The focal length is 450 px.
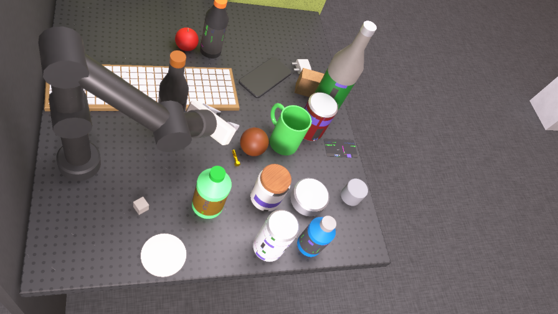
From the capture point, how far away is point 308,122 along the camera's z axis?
1043mm

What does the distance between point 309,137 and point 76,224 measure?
56.0 centimetres

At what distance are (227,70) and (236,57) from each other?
7.6cm

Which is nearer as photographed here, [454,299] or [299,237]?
[299,237]

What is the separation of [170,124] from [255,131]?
28.9 cm

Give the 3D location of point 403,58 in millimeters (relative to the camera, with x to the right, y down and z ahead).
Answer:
(694, -551, 2503)

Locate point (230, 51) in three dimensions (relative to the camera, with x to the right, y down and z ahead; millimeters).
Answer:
(-131, -287, 1221)

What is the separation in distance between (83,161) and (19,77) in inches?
7.51

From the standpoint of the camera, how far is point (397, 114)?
2258 mm

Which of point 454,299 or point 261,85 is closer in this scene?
point 261,85

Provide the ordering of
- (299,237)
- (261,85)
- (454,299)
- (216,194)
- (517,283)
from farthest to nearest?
(517,283), (454,299), (261,85), (299,237), (216,194)

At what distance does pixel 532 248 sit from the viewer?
2.042 meters

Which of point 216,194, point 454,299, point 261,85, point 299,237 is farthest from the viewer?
point 454,299

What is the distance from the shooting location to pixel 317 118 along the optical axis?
1.054 m

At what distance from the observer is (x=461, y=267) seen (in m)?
1.884

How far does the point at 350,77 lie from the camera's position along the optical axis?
3.388 feet

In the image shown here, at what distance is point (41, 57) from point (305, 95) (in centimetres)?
69.3

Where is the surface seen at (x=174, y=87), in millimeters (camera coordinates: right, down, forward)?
(-211, -139, 900)

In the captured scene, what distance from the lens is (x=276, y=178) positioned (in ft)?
3.050

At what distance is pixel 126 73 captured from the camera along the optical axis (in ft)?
3.503

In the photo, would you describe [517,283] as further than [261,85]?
Yes

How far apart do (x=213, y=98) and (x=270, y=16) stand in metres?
0.388

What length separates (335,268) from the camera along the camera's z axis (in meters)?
0.983
